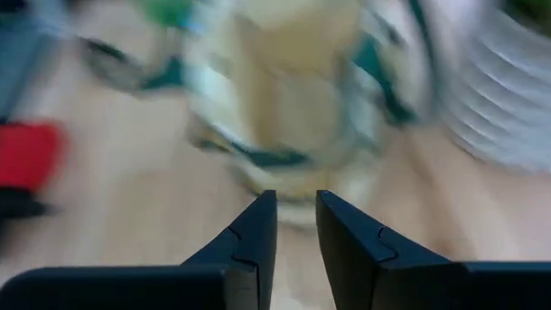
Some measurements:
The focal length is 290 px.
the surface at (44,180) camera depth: 33.0 cm
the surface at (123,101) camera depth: 39.6 cm
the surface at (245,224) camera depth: 7.6 cm
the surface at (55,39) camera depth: 51.7 cm
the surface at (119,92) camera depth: 40.8 cm
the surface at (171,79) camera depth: 40.3 cm
